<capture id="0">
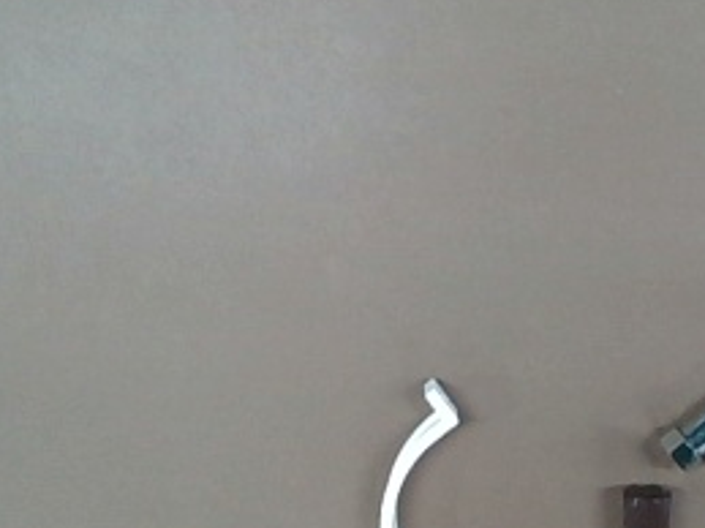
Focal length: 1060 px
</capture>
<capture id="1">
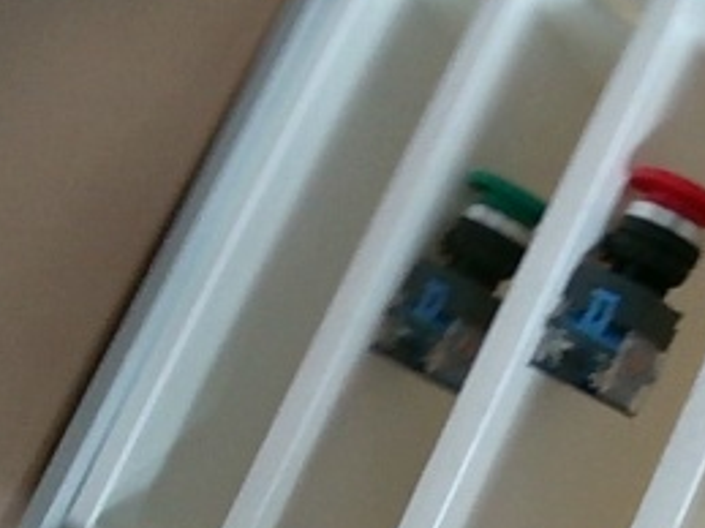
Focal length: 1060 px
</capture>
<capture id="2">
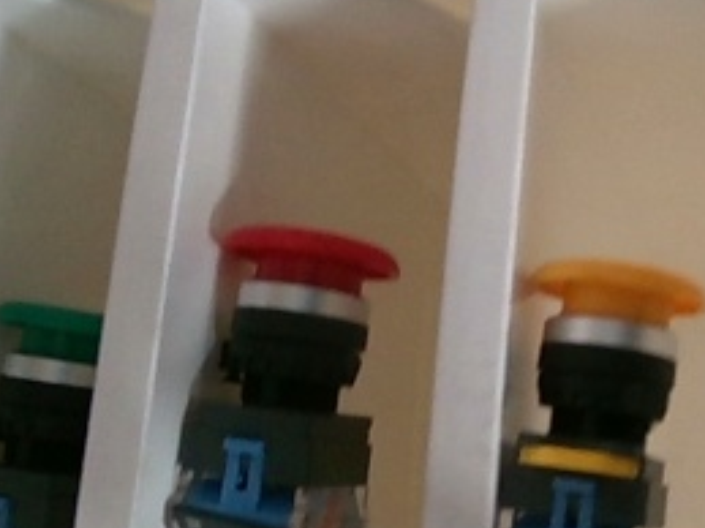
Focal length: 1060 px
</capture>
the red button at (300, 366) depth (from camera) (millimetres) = 226
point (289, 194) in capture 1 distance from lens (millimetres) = 420
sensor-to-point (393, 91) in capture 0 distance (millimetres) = 622
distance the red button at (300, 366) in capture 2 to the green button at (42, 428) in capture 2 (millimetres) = 68
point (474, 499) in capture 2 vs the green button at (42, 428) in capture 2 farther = green button at (42, 428) in capture 2
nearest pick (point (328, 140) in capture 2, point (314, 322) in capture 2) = point (314, 322) in capture 2
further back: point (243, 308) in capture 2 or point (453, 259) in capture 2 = point (243, 308) in capture 2
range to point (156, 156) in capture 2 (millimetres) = 214
